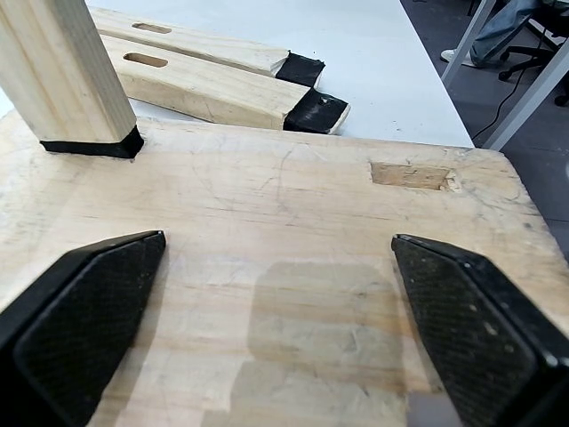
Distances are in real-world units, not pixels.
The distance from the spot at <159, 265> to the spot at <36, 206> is 6 cm.
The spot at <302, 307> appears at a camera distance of 9 cm.
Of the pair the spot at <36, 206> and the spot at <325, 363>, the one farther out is the spot at <36, 206>.
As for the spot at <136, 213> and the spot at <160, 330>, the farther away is the spot at <136, 213>.
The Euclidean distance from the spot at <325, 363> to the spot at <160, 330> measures 5 cm.
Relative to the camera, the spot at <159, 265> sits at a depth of 9 cm.
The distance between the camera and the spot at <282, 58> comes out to 19 cm.
